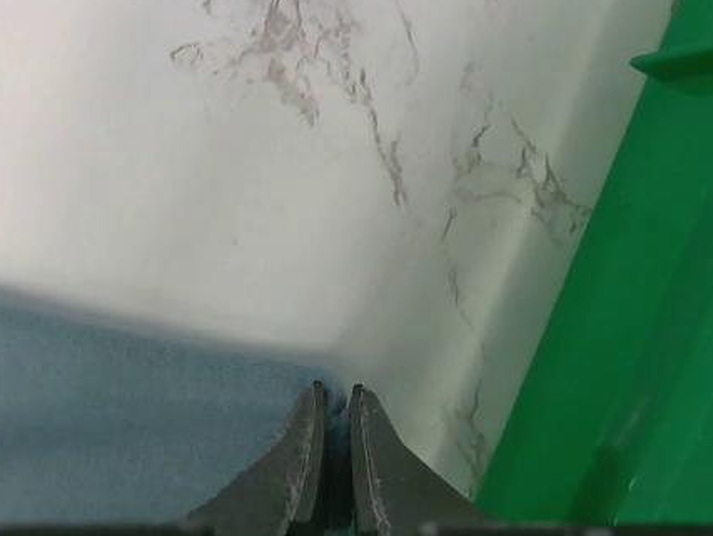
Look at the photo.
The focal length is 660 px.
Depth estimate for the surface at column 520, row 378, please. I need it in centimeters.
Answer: 17.3
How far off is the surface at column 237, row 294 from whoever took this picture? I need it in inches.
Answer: 5.9
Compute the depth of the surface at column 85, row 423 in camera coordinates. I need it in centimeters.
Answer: 14.8
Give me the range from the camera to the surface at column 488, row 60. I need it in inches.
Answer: 6.1
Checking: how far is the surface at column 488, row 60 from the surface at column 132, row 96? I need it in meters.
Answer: 0.080
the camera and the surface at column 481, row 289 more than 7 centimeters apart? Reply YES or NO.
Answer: YES.
